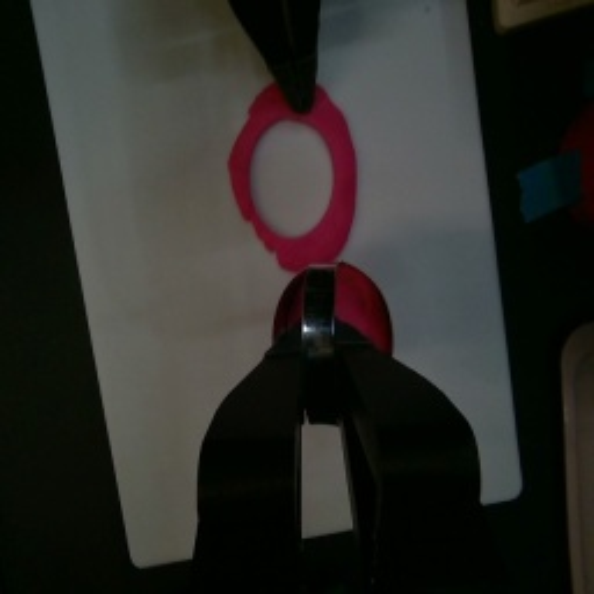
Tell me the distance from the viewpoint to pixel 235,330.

~0.239 metres

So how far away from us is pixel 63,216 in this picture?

~0.243 metres

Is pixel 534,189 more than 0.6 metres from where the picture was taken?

no

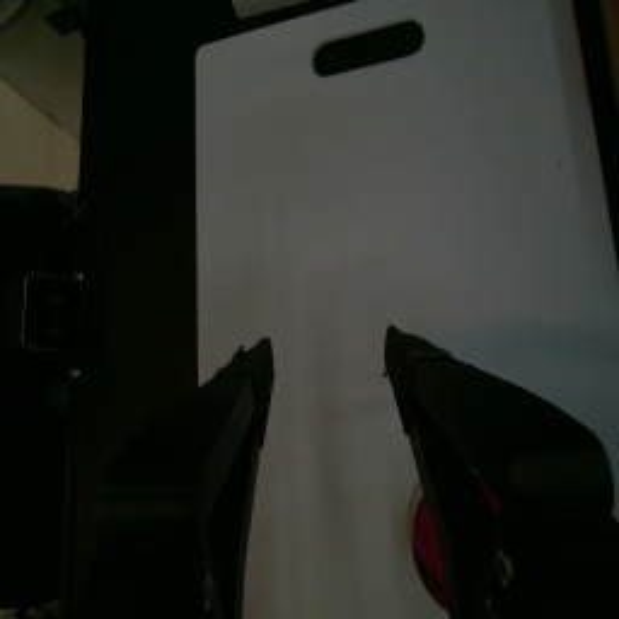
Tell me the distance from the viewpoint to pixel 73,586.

~0.265 metres

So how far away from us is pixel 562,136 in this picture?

~0.244 metres

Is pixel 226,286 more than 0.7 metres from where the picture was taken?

no

